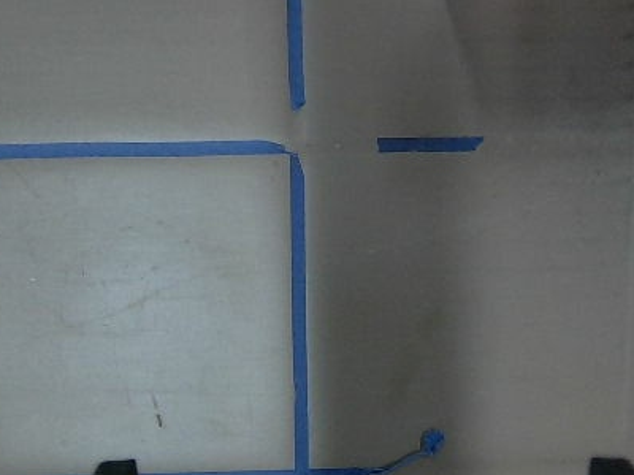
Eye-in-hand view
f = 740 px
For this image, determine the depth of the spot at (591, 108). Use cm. 51.0 cm, roughly.
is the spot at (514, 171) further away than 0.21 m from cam yes
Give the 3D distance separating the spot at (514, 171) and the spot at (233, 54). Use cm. Straight line: 21.1 cm.
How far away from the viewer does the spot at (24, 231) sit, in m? It's 0.516 m away.
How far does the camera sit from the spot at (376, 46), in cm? The depth is 49.7 cm.
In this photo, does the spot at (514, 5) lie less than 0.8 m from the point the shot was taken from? yes
